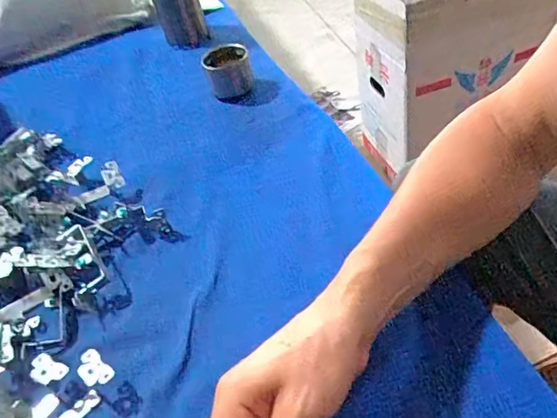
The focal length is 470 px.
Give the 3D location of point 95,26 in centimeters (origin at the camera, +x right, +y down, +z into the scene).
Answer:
(-32.5, -32.6, 86.0)

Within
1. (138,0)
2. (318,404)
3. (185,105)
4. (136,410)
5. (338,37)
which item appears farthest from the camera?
(338,37)

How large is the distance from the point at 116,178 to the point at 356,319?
337 millimetres

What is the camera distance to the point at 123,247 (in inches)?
18.97

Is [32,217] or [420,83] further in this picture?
[420,83]

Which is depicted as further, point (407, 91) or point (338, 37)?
point (338, 37)

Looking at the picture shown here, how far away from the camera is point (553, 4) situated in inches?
40.33

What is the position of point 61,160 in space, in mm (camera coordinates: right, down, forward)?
(-272, -61, 609)

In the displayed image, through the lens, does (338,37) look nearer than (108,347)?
No

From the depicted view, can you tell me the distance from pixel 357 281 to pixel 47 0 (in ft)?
2.544

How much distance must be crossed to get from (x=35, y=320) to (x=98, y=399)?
10.8cm

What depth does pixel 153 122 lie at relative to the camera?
0.648m

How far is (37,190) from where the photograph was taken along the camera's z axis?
51.2cm

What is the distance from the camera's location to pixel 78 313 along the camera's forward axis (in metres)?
0.420

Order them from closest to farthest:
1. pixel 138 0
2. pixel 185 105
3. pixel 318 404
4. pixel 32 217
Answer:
pixel 318 404 < pixel 32 217 < pixel 185 105 < pixel 138 0

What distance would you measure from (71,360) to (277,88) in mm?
422

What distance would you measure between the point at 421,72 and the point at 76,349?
88.7cm

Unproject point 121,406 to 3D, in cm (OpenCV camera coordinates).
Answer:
(-12.0, 15.1, 36.8)

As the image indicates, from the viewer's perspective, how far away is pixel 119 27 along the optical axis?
881 millimetres

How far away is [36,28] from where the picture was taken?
84.6 cm

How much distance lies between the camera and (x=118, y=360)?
1.303ft

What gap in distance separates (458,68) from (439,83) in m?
0.052

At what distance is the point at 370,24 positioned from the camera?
107.9 centimetres
